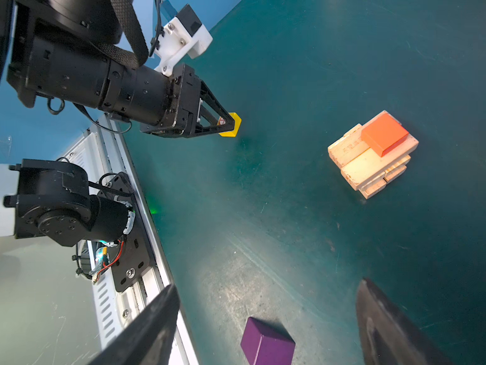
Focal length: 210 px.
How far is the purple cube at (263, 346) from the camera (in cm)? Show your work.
True size ~ 5.6 cm
Edges: (241, 340), (293, 356)
Size in pixels = sqrt((293 - 241)**2 + (356 - 340)**2) = 54 px
Distance = focal length * true size / size in pixels = 210 * 5.6 / 54 = 21.8 cm
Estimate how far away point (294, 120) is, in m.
0.33
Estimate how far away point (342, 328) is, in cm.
21.4
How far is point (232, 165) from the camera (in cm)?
33.8
